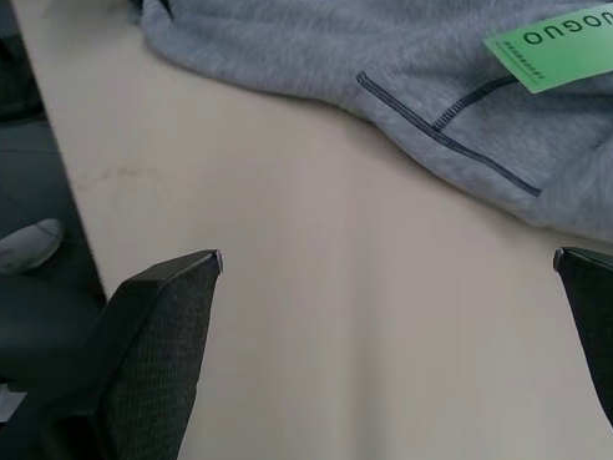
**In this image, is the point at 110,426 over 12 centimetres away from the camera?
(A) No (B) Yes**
A

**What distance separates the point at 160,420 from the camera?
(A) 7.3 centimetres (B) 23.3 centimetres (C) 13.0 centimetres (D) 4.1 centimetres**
A

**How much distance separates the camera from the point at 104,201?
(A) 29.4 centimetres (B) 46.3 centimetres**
A

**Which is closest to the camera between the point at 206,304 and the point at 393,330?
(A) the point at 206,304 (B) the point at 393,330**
A

